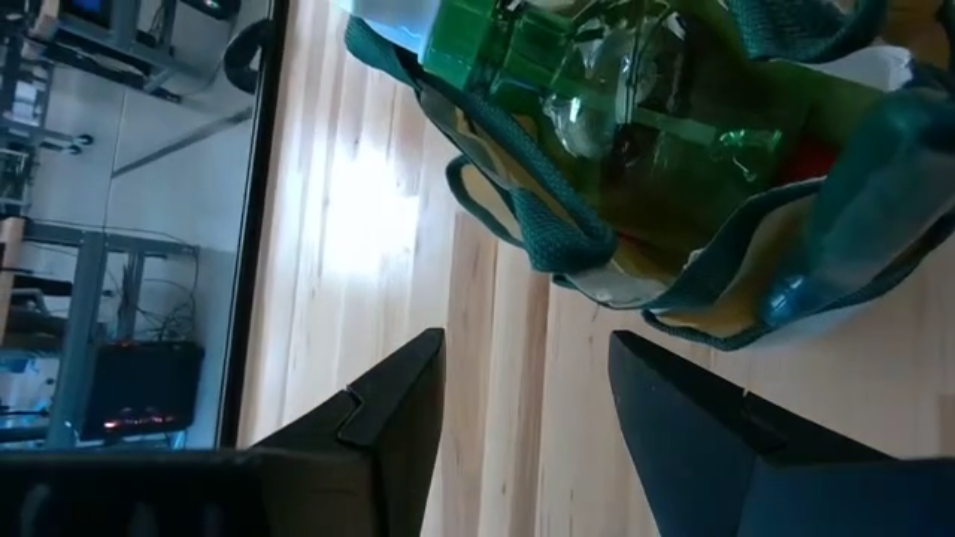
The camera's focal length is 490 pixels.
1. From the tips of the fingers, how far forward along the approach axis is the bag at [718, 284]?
1.0 in
